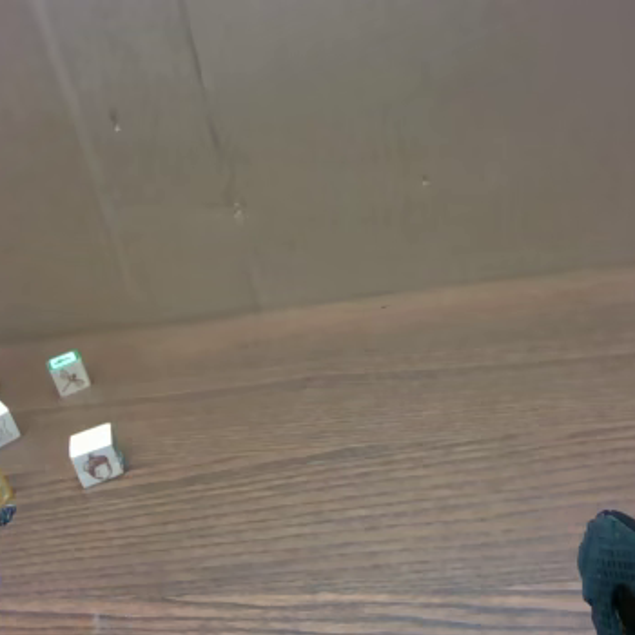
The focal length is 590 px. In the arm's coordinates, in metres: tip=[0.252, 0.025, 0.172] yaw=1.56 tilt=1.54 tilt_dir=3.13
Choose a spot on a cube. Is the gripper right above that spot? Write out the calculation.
Cube: at (98, 461)
Where the gripper would land: below the picture
Gap right in the picture ≈ -0.182 m
Gap up in the picture ≈ 0.264 m
Picture right, in the arm's axes = (cos(yaw), sin(yaw)) = (cos(1.56), sin(1.56)) = (0.011, 1.000)
Picture up, in the arm's axes = (-sin(yaw), cos(yaw)) = (-1.000, 0.011)
Move = gap right × picture right + gap up × picture up = -0.182 × (0.011, 1.000) + 0.264 × (-1.000, 0.011) = (-0.266, -0.179) m
New position = tip + move = (0.252, 0.025) + (-0.266, -0.179) = (-0.014, -0.154) m
Length of the move = √((-0.266)² + (-0.179)²) = 0.321 m
Lined up (within 0.02 m)? 0.321 ≥ 0.02, so no
